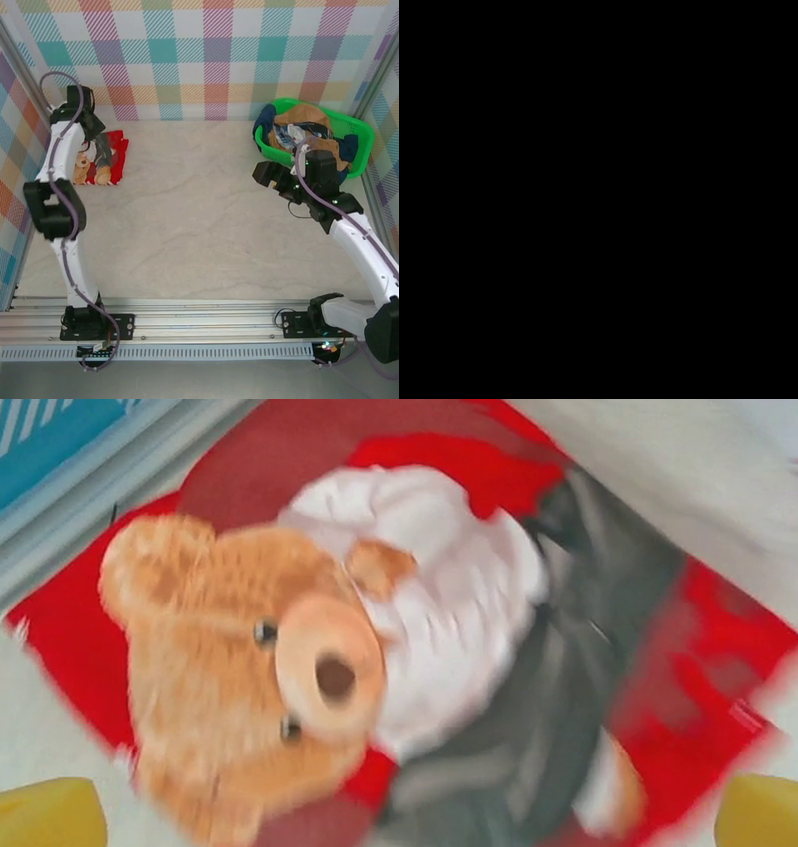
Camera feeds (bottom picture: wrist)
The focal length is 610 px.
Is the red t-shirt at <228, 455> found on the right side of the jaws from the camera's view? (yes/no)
no
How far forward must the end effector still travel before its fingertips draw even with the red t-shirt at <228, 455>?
18 centimeters
